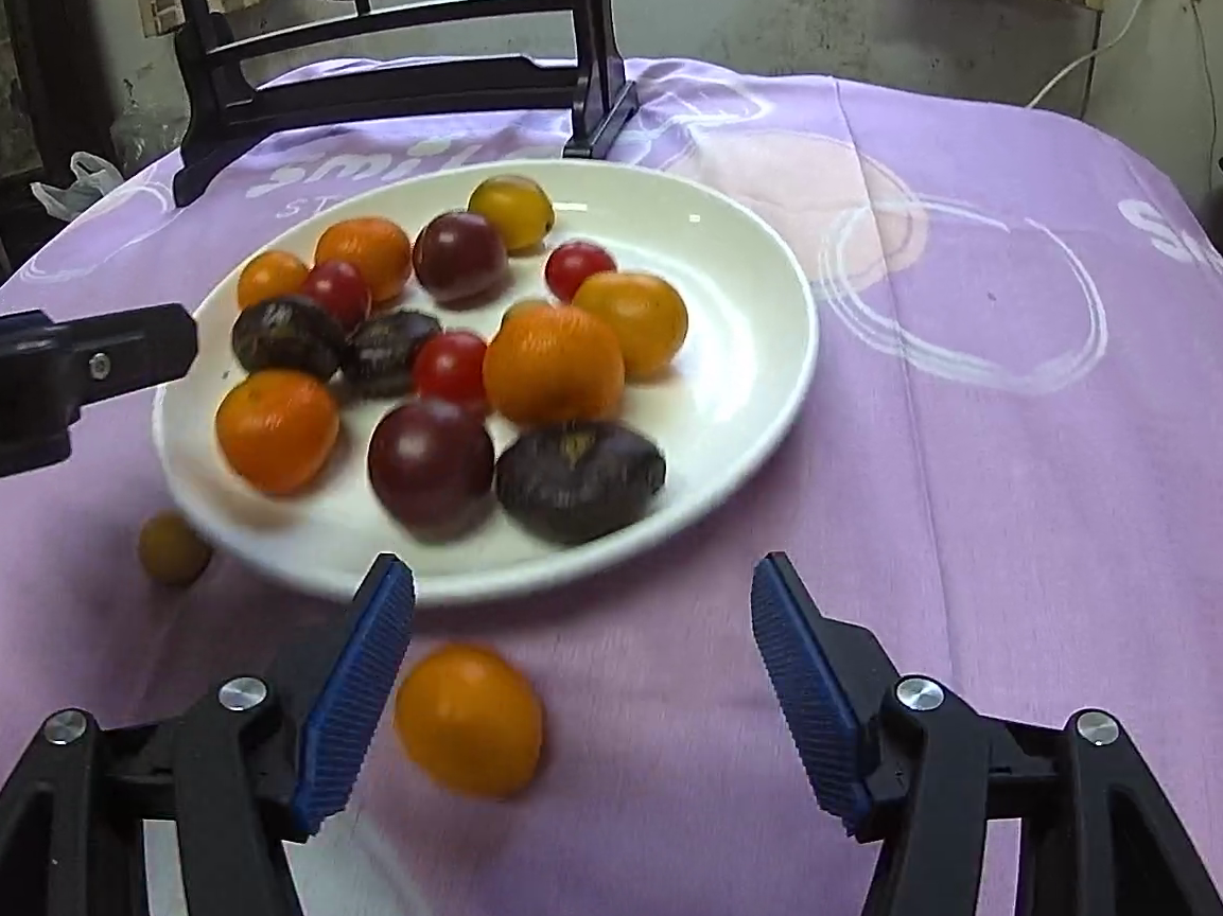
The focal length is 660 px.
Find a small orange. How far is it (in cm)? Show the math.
Location: (555, 358)
Edges: (482, 372), (622, 357)
Size in the image = sqrt((622 - 482)**2 + (372 - 357)**2) = 141 px
Physical size ~ 4.4 cm
Distance = focal length * physical size / size in the image = 660 * 4.4 / 141 = 20.6 cm
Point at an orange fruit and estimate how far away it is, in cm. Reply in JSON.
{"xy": [466, 717], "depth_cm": 13.3}
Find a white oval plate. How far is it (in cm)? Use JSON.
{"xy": [731, 397], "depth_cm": 22.2}
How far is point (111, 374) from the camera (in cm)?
11.6
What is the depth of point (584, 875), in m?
0.125
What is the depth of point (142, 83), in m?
1.159
